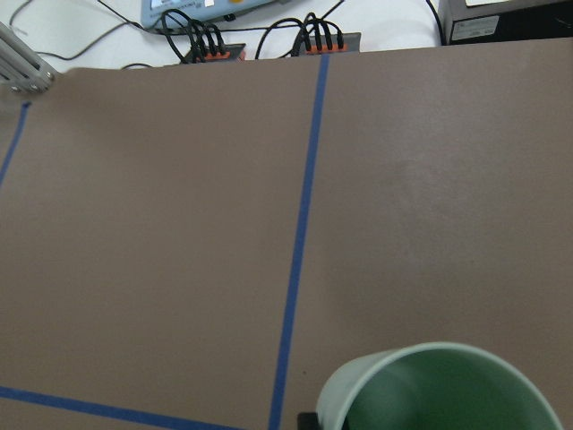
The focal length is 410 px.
Camera-to-surface at x=145, y=302 range? (Unit: inches)
17 in

Work out how far the surface at x=128, y=362 is from the camera's viewpoint. (Unit: inches)
16 in

Which is nearer in depth, the surface at x=380, y=347 or the surface at x=141, y=300?
the surface at x=380, y=347

Straight-line distance, the surface at x=94, y=153 to the surface at x=141, y=300? (Unit: inches)
8 in

what depth is the surface at x=94, y=153 at
(Unit: inches)
21 in

Camera distance of the surface at x=343, y=183? (Unit: inches)
17 in

